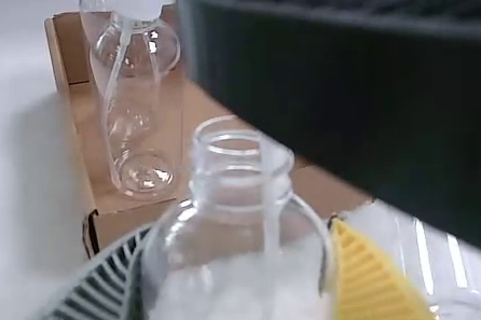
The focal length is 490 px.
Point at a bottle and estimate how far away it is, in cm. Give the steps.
Location: (236, 258)
Edges: (142, 253), (330, 251)
Apparent span = √((330 - 142)² + (253 - 251)²) = 188 px
Real span ≈ 3.9 cm
Depth = focal length · real span / apparent span = 490 · 3.9 / 188 = 10.2 cm
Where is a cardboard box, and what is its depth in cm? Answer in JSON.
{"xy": [114, 214], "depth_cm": 20.3}
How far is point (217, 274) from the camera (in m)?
0.096
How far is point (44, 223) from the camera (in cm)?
24.5
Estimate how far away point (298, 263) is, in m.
0.098
